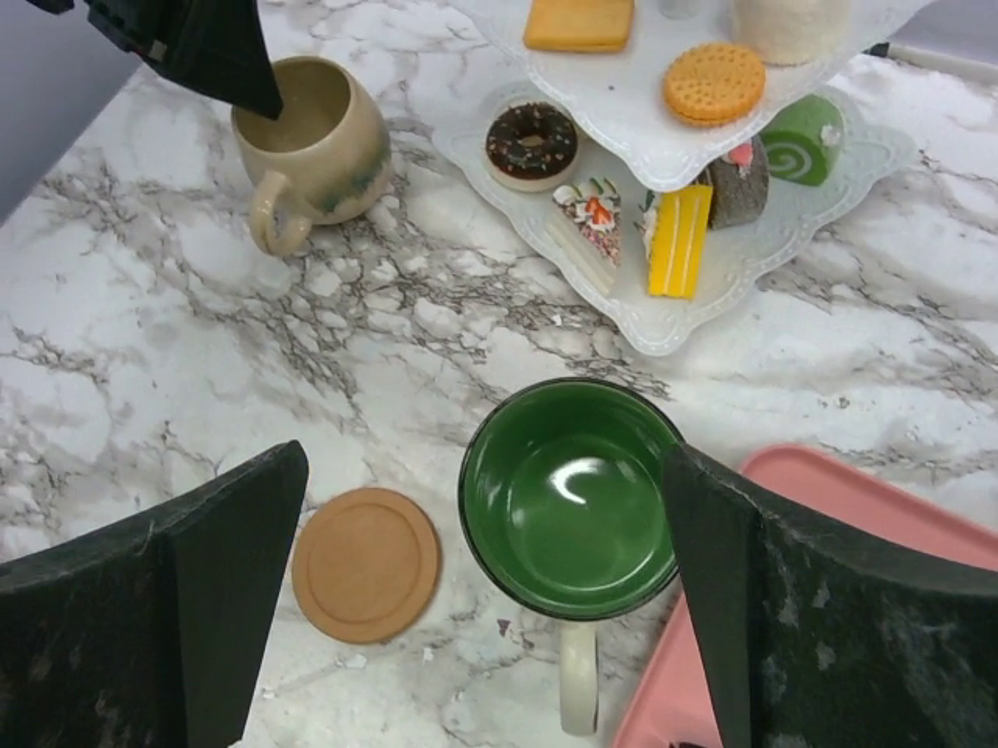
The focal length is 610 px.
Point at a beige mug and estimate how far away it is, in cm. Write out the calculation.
Position in the image: (317, 162)
Edges: (298, 56), (326, 223)
Size in the image = √((326 - 298)² + (223 - 56)²) = 169 px
Actual size ≈ 11.2 cm
Distance from the camera = focal length × actual size / size in the image = 610 × 11.2 / 169 = 40.4 cm
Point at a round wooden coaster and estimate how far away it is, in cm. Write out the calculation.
Position in the image: (365, 568)
Edges: (311, 620), (420, 511)
Size in the image = √((420 - 311)² + (620 - 511)²) = 154 px
Actual size ≈ 8.9 cm
Distance from the camera = focal length × actual size / size in the image = 610 × 8.9 / 154 = 35.3 cm
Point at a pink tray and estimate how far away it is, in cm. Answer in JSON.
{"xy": [671, 709], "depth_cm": 32.1}
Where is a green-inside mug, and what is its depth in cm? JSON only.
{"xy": [559, 497], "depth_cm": 35.9}
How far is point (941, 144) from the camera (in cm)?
43.2
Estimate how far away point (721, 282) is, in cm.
39.9
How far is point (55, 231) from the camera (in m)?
0.496
